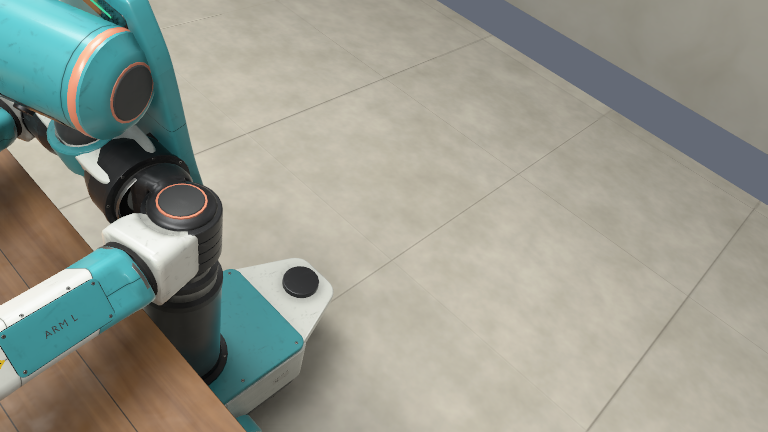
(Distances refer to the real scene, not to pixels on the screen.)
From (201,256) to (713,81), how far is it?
3152 mm

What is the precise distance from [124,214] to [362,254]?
1.27 meters

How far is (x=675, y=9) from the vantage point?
123.17 inches

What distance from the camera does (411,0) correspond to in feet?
11.50

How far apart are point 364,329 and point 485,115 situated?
137.6 cm

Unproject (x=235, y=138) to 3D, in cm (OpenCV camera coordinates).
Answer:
(-57.5, -30.0, 234.4)

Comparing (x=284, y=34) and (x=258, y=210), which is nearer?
(x=258, y=210)

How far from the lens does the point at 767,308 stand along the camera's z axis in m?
2.30

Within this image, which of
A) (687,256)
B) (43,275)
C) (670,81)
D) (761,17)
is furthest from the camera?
(670,81)

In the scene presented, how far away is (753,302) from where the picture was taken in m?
2.31

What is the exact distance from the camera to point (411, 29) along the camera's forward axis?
3.26m

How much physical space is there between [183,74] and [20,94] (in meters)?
1.99

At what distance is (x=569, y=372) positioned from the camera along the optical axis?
190.0 cm

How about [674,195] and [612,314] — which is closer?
[612,314]

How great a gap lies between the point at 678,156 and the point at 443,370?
1.83m

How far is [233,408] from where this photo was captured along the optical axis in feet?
4.66

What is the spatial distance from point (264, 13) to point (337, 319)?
185.4cm

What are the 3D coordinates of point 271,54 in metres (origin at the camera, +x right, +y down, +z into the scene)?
(-0.522, -0.749, 2.806)

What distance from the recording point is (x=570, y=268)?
7.307 feet

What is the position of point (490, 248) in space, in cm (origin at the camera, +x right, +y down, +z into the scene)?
(38.9, 11.9, 221.3)

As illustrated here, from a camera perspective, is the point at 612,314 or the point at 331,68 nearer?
the point at 612,314

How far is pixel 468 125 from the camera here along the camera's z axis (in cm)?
273.7

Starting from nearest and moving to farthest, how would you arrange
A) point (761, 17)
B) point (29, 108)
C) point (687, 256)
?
point (29, 108), point (687, 256), point (761, 17)
